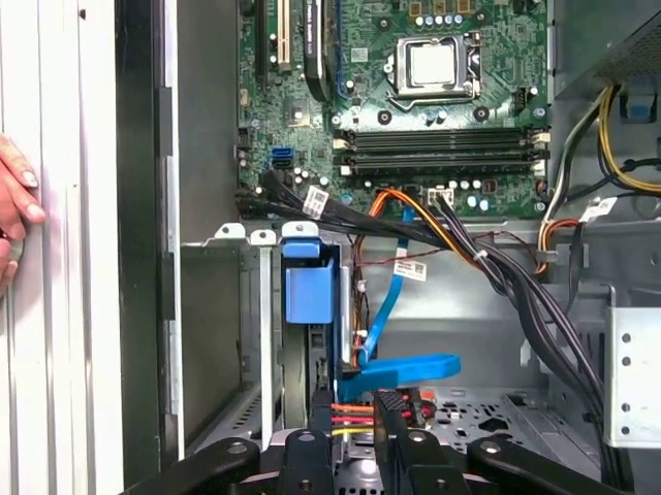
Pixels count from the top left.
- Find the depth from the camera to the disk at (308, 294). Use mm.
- 194 millimeters
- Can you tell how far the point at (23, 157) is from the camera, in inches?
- 15.1 inches
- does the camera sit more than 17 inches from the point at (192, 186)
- no
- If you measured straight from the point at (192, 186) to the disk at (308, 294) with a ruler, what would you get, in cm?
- 10.5 centimeters
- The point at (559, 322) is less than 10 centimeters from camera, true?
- no
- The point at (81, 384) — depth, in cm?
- 38.3 centimeters
